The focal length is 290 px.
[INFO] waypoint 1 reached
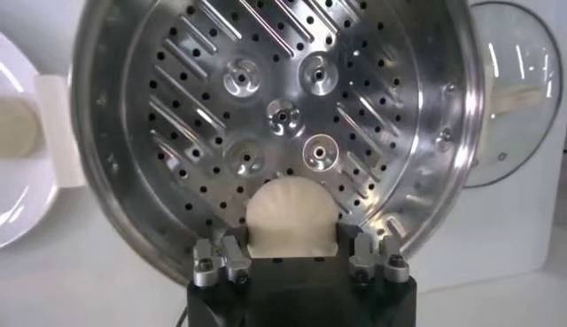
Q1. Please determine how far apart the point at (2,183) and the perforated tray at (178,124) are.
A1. 11.9 in

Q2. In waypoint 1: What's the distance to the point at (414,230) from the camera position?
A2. 9.8 in

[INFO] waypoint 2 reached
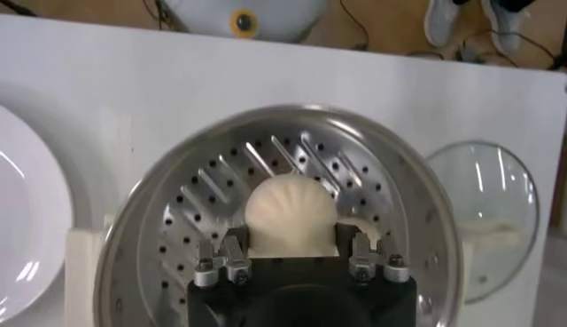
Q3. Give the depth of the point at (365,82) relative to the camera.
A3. 17.7 in

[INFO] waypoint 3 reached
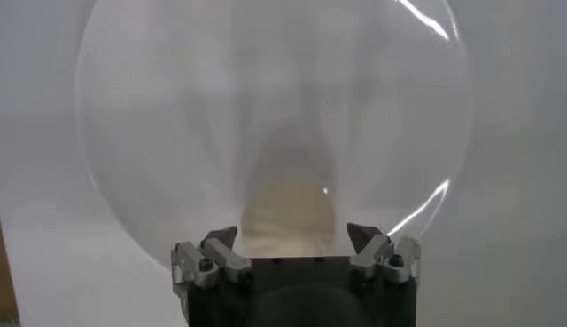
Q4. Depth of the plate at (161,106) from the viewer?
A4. 9.2 in

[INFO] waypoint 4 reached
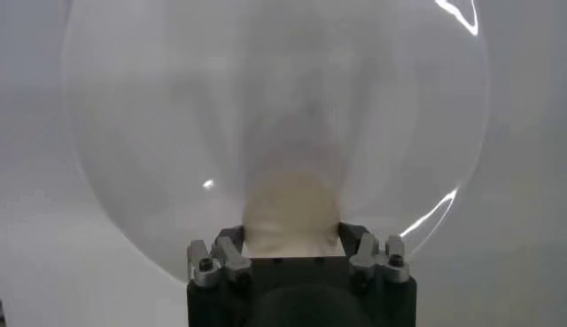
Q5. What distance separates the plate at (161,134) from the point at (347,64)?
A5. 6.2 in

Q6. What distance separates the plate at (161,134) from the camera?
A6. 8.7 in

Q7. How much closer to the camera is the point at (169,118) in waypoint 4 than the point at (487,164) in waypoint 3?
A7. 2.4 in

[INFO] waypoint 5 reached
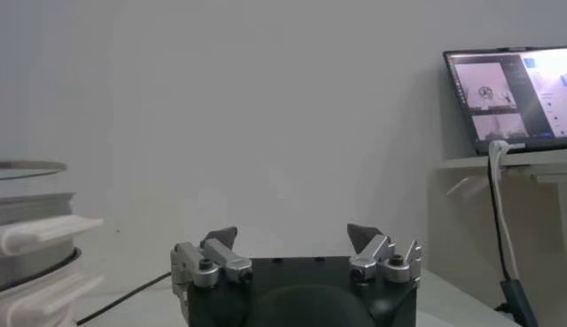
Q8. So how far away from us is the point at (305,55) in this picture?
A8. 25.7 in

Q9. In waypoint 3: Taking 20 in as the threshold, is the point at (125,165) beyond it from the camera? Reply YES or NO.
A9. NO

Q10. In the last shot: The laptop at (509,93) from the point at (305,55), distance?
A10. 17.9 in

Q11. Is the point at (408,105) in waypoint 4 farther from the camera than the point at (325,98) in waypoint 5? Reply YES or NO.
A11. NO

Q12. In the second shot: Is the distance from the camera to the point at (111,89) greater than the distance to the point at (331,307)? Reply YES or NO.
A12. YES

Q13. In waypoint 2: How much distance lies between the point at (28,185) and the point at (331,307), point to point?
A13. 17.2 in

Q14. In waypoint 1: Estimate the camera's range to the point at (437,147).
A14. 10.6 in

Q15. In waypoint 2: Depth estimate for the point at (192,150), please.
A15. 8.3 in

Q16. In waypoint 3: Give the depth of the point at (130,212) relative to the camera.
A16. 8.9 in

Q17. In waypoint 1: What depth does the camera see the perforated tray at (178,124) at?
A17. 10.5 in

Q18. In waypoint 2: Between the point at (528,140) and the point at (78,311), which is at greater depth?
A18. The point at (528,140)

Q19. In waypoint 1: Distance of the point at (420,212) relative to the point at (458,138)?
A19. 2.8 in

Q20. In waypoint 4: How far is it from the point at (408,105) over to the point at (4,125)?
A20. 12.4 in

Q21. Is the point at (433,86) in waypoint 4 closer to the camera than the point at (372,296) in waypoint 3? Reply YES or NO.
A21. NO

